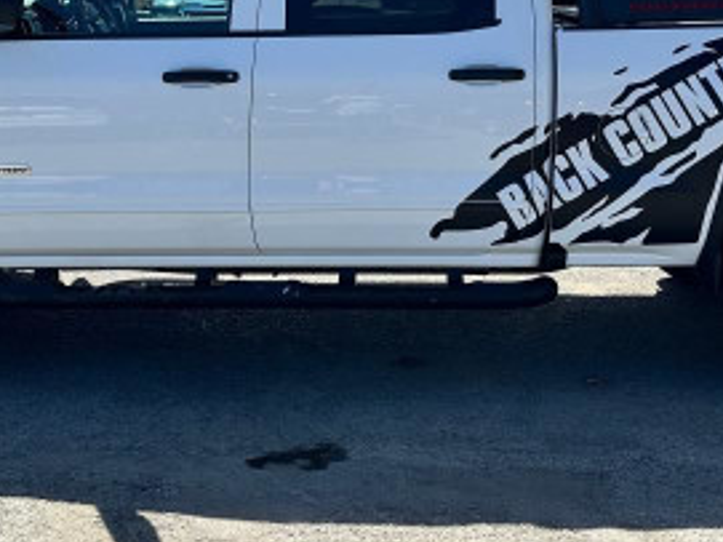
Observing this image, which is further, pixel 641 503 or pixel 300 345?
pixel 300 345

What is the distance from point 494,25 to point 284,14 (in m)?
0.79

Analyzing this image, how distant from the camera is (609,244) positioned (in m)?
4.60

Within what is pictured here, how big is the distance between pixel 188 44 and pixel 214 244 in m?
0.77

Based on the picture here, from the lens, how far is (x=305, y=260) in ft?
15.2

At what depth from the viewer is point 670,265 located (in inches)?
185

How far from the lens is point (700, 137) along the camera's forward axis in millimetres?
4428

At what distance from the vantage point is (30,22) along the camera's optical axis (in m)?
4.42

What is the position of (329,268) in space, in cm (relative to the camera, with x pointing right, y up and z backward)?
(-12, 2, -465)

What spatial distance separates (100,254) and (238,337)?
1094mm

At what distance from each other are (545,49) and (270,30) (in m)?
1.02

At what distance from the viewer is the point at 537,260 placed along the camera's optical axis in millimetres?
4627

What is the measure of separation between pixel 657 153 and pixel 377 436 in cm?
147

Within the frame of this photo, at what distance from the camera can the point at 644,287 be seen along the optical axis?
6.48 meters

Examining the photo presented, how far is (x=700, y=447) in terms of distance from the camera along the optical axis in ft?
14.2

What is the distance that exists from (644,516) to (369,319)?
228 centimetres

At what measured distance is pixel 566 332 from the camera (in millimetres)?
5668

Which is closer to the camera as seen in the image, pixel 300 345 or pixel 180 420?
pixel 180 420

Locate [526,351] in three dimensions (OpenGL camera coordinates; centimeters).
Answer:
(74, -35, -539)

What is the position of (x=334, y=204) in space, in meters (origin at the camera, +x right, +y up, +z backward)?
(-0.10, 0.25, -4.48)
